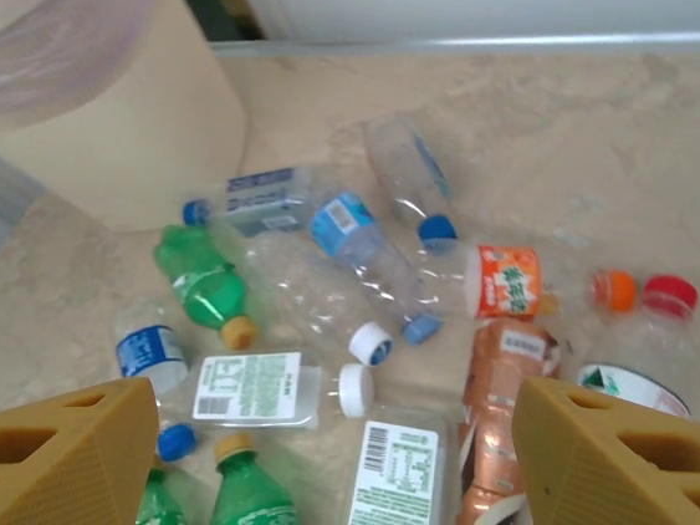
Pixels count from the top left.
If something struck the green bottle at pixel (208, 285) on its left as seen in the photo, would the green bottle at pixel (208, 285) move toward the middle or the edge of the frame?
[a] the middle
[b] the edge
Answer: a
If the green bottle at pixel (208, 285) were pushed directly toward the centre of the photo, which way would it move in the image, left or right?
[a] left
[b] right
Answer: b
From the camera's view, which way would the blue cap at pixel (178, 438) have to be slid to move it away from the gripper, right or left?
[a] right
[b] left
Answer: b
